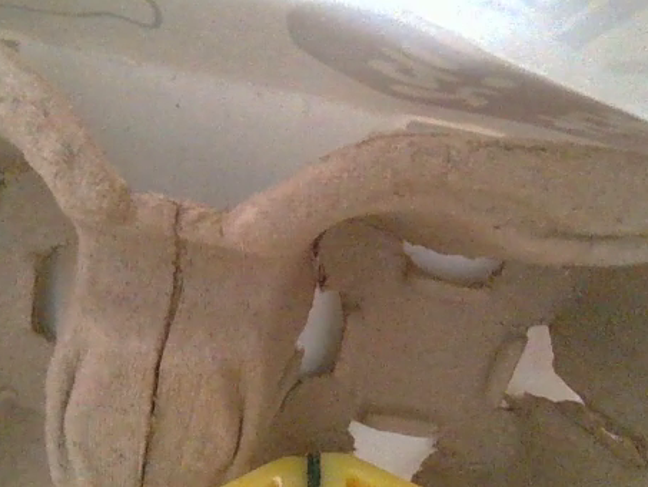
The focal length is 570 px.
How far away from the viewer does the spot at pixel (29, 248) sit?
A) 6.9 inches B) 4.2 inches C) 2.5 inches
B
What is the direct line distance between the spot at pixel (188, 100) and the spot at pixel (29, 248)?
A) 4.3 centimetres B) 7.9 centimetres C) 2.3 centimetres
A
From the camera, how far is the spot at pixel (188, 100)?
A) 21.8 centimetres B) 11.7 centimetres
B
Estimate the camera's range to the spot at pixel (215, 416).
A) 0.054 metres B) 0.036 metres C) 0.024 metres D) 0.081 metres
D
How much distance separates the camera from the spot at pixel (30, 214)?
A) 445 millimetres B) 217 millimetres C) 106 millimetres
C
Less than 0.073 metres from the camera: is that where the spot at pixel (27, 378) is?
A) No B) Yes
A
